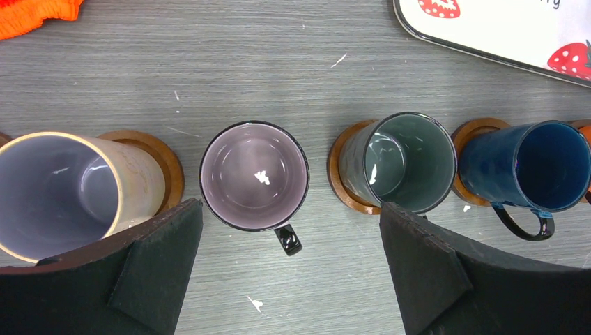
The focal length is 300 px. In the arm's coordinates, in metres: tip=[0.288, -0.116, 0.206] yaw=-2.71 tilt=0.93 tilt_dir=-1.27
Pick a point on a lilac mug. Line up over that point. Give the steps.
Lilac mug: at (253, 170)
Going straight down, the gripper lands at: (265, 193)
Gap right in the image ≈ -0.014 m
Gap up in the image ≈ 0.025 m
Image right, in the arm's axes = (cos(yaw), sin(yaw)) = (cos(-2.71), sin(-2.71)) = (-0.908, -0.418)
Image up, in the arm's axes = (-sin(yaw), cos(yaw)) = (0.418, -0.908)
Move = gap right · image right + gap up · image up = -0.014 · (-0.908, -0.418) + 0.025 · (0.418, -0.908) = (0.023, -0.017) m
Goal = tip + move = (0.288, -0.116) + (0.023, -0.017) = (0.311, -0.133) m
Distance to move = √(0.023² + (-0.017)²) = 0.029 m
Lined up before moving (within 0.02 m)? 0.029 ≥ 0.02, so no
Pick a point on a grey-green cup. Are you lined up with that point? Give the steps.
Grey-green cup: at (396, 158)
Going straight down, the gripper lands at: (265, 193)
Gap right in the image ≈ 0.150 m
Gap up in the image ≈ 0.040 m
Image right, in the arm's axes = (cos(yaw), sin(yaw)) = (cos(-2.71), sin(-2.71)) = (-0.908, -0.418)
Image up, in the arm's axes = (-sin(yaw), cos(yaw)) = (0.418, -0.908)
Move = gap right · image right + gap up · image up = 0.150 · (-0.908, -0.418) + 0.040 · (0.418, -0.908) = (-0.119, -0.099) m
Goal = tip + move = (0.288, -0.116) + (-0.119, -0.099) = (0.169, -0.215) m
Distance to move = √((-0.119)² + (-0.099)²) = 0.155 m
Lined up (within 0.02 m)? 0.155 ≥ 0.02, so no
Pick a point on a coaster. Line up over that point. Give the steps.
Coaster: at (477, 127)
Going straight down, the gripper lands at: (265, 193)
Gap right in the image ≈ 0.258 m
Gap up in the image ≈ 0.079 m
Image right, in the arm's axes = (cos(yaw), sin(yaw)) = (cos(-2.71), sin(-2.71)) = (-0.908, -0.418)
Image up, in the arm's axes = (-sin(yaw), cos(yaw)) = (0.418, -0.908)
Move = gap right · image right + gap up · image up = 0.258 · (-0.908, -0.418) + 0.079 · (0.418, -0.908) = (-0.201, -0.180) m
Goal = tip + move = (0.288, -0.116) + (-0.201, -0.180) = (0.087, -0.296) m
Distance to move = √((-0.201)² + (-0.180)²) = 0.270 m
Lined up before moving (within 0.02 m)? 0.270 ≥ 0.02, so no
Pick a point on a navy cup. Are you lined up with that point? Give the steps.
Navy cup: at (524, 169)
Going straight down, the gripper lands at: (265, 193)
Gap right in the image ≈ 0.305 m
Gap up in the image ≈ 0.028 m
Image right, in the arm's axes = (cos(yaw), sin(yaw)) = (cos(-2.71), sin(-2.71)) = (-0.908, -0.418)
Image up, in the arm's axes = (-sin(yaw), cos(yaw)) = (0.418, -0.908)
Move = gap right · image right + gap up · image up = 0.305 · (-0.908, -0.418) + 0.028 · (0.418, -0.908) = (-0.265, -0.153) m
Goal = tip + move = (0.288, -0.116) + (-0.265, -0.153) = (0.023, -0.269) m
Distance to move = √((-0.265)² + (-0.153)²) = 0.306 m
Lined up (within 0.02 m)? 0.306 ≥ 0.02, so no
